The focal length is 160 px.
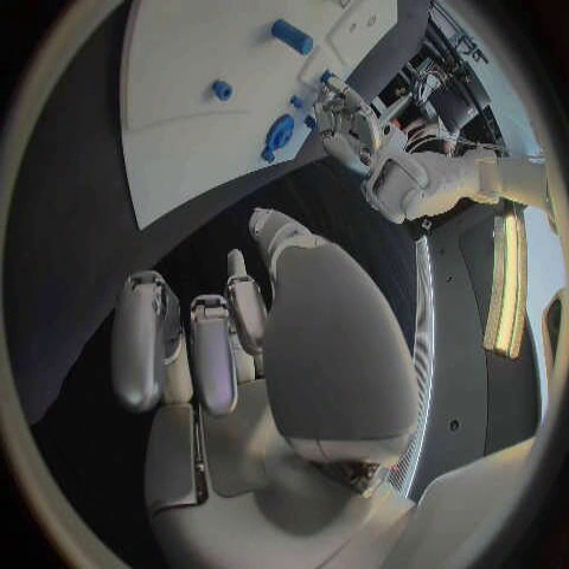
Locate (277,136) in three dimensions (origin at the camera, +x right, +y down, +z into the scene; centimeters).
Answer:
(-0.4, -20.7, 23.6)

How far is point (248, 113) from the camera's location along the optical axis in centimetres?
15.8

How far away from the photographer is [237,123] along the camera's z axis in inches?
6.36

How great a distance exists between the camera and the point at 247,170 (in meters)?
0.27

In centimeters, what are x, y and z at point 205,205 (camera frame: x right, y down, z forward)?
(-14.0, -11.8, 26.8)

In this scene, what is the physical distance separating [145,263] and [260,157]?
0.856ft

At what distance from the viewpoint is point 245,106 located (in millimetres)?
145

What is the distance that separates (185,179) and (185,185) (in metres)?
0.01

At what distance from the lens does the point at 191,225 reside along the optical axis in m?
0.27

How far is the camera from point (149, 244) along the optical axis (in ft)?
0.65

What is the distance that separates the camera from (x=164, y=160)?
12.0 centimetres

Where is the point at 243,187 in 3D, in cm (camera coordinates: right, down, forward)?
(-8.6, -18.0, 34.1)

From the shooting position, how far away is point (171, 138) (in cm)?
10.8

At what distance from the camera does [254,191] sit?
394mm
